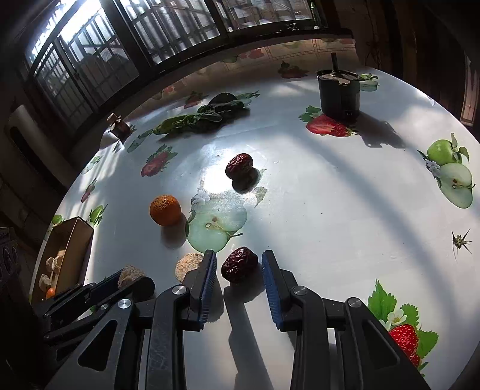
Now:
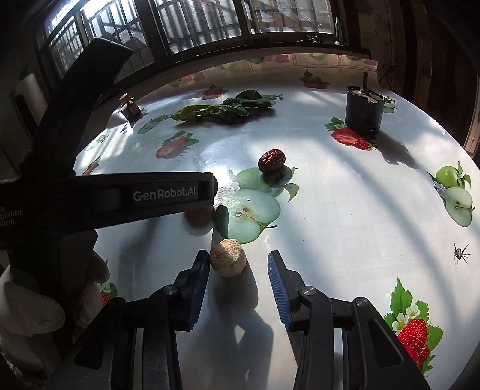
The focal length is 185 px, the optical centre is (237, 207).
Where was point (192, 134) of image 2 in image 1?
[172, 147]
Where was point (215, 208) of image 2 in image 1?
[188, 220]
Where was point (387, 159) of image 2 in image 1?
[368, 143]
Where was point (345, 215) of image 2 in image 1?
[315, 214]
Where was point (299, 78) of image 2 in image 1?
[276, 70]
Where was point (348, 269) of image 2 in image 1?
[316, 274]
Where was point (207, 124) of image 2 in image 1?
[186, 134]
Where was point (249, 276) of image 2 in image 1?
[218, 286]
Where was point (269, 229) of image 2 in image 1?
[235, 237]
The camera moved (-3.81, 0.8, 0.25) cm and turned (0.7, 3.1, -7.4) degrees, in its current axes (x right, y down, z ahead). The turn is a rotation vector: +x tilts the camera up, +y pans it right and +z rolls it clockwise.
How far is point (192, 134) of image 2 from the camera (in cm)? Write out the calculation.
Match in image 1: (172, 147)
Lens distortion: too large to triangulate
Depth by eye ≈ 28.2 cm
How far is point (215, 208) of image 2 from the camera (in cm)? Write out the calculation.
Match in image 1: (188, 220)
Lens distortion: small
Corrected for the turn = (188, 220) rotated by (-0.7, -3.1, 7.4) degrees = (176, 215)
Disparity in x = 176 − 215 = -39 px
Pixels from centre = 176 − 237 = -61 px
Depth = (focal length × move right − pixels from centre × move ahead) / disparity = (185 × (-3.81) − (-61) × 0.25) / (-39) = (-704.85 − (-15.25)) / (-39) = -689.6 / (-39) = 17.7 cm
